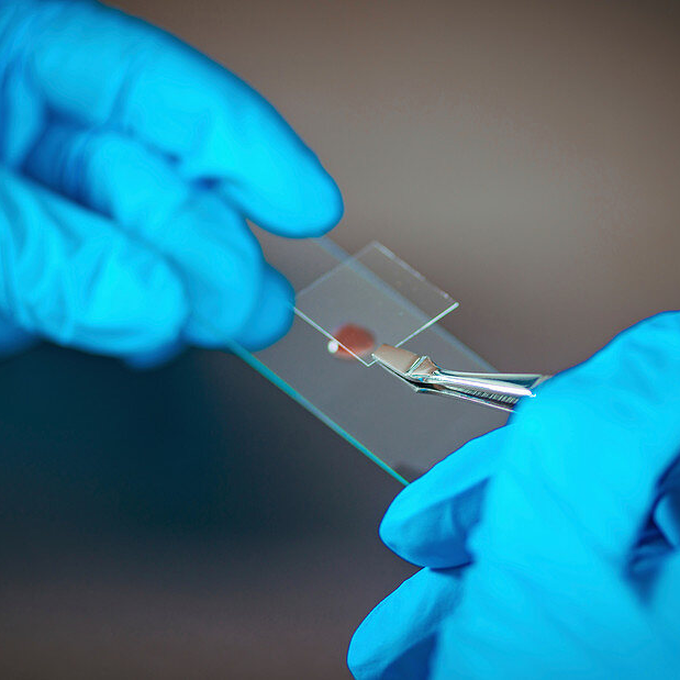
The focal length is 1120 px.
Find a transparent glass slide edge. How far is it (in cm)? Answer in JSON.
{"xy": [361, 381], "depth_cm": 23.7}
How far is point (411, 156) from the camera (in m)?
0.306
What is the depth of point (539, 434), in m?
0.193
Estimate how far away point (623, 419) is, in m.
0.194
